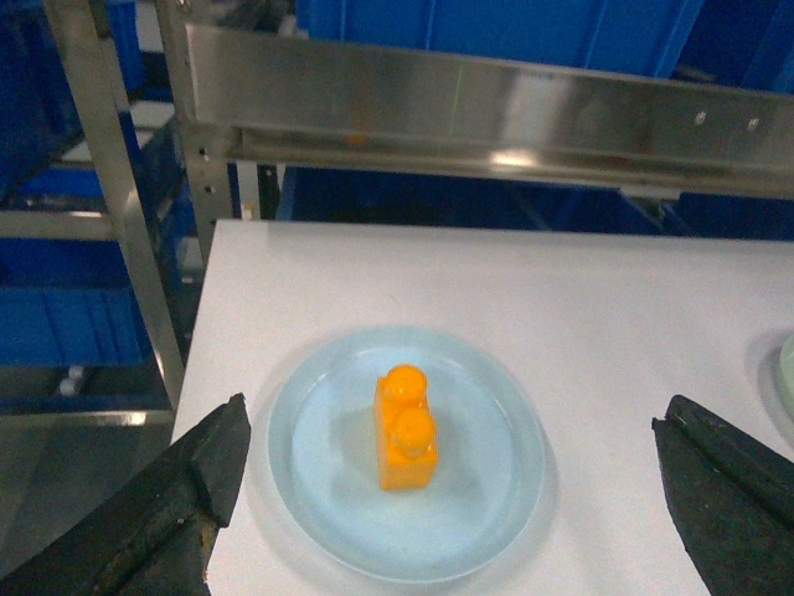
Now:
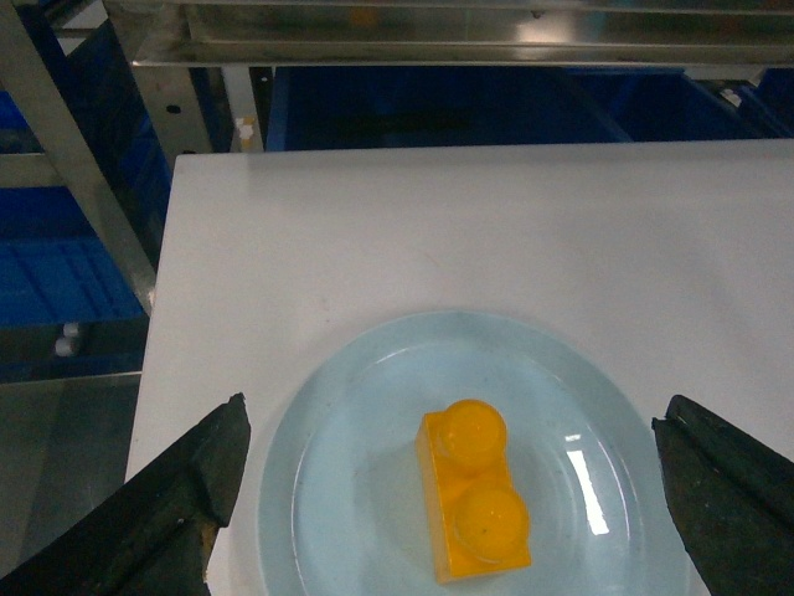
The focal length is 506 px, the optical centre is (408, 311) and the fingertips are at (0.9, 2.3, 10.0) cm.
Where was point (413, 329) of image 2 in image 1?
[376, 337]
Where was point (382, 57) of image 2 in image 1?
[375, 164]
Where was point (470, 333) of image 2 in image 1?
[416, 342]
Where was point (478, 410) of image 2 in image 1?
[410, 370]
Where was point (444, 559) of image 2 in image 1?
[385, 459]
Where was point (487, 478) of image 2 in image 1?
[412, 408]
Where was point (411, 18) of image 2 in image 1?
[395, 143]
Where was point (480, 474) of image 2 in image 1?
[409, 406]
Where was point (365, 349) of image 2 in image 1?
[342, 347]
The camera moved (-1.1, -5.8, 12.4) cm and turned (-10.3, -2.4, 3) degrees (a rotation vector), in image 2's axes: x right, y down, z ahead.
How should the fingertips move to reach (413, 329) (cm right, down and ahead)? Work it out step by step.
Match in image 1: (376, 337)
Lens distortion: small
Without the rotation = (376, 337) rotated by (10.3, 2.4, -3) degrees = (396, 247)
Parallax in y = 247 - 329 = -82 px
Pixels from centre = 247 - 311 = -64 px
Depth = (focal length * move down - pixels from centre * move ahead) / parallax = (506 * (-5.8) - (-64) * 12.4) / (-82) = (-2934.8 - (-793.6)) / (-82) = -2141.2 / (-82) = 26.1 cm
Right of the camera = (x - centre x) * depth / focal length = (413 - 408) * 26.1 / 506 = 0.3 cm
Down from the camera = (y - centre y) * depth / focal length = (329 - 311) * 26.1 / 506 = 0.9 cm
Offset = (right, down, depth) - fingertips = (0.3, 0.9, 26.1) - (0.9, 2.3, 10.0) = (-0.6, -1.4, 16.1) cm
Between the fingers? no
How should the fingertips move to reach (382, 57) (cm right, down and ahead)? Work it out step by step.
Match in image 1: (375, 164)
Lens distortion: small
Without the rotation = (375, 164) rotated by (10.3, 2.4, -3) degrees = (384, 61)
Parallax in y = 61 - 57 = 4 px, too small to triangulate
Depth ≈ 29.9 cm
Right of the camera = (x - centre x) * depth / focal length = (382 - 408) * 29.9 / 506 = -1.5 cm
Down from the camera = (y - centre y) * depth / focal length = (57 - 311) * 29.9 / 506 = -15.0 cm
Offset = (right, down, depth) - fingertips = (-1.5, -15.0, 29.9) - (0.9, 2.3, 10.0) = (-2.4, -17.3, 19.9) cm
Between the fingers? no
